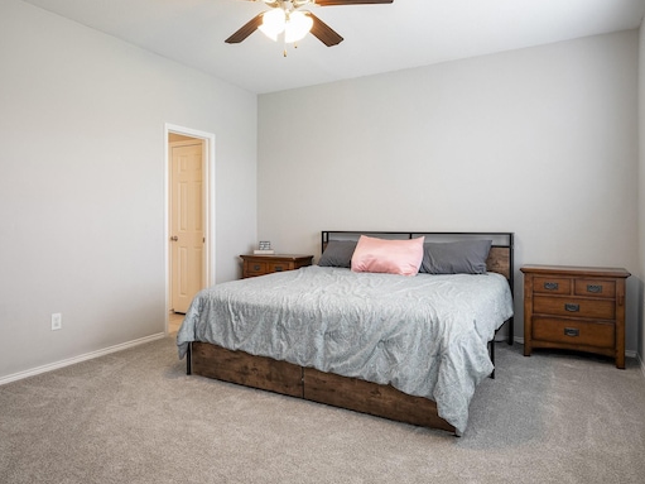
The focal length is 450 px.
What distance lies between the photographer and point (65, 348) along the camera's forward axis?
3360 millimetres

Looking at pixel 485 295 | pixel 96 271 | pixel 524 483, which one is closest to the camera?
pixel 524 483

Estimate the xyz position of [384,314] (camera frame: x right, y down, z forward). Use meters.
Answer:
(0.33, 0.39, 2.46)

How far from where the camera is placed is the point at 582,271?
353cm

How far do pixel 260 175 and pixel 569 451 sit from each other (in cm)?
419

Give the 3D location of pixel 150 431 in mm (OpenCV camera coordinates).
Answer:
(-888, 977, 2291)

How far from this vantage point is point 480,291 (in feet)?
10.2

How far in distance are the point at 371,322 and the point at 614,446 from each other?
1265mm

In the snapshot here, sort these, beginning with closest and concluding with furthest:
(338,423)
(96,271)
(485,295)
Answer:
(338,423), (485,295), (96,271)

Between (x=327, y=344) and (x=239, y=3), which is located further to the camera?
(x=239, y=3)

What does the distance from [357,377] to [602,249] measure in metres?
2.59

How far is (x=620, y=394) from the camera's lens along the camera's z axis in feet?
9.36

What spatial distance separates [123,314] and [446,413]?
2.85 metres

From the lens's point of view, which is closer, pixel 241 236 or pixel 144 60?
pixel 144 60

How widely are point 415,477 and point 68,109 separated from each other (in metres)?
3.37

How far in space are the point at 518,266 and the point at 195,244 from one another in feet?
11.0

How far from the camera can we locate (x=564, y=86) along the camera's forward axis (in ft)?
12.8

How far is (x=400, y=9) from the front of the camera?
3228 millimetres

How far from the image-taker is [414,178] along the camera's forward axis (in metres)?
4.52

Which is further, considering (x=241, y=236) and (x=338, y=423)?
(x=241, y=236)

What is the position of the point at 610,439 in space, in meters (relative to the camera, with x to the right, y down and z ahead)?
(1.41, 0.97, 2.26)

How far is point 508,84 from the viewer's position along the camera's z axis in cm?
409

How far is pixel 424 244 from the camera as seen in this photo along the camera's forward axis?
4304 millimetres
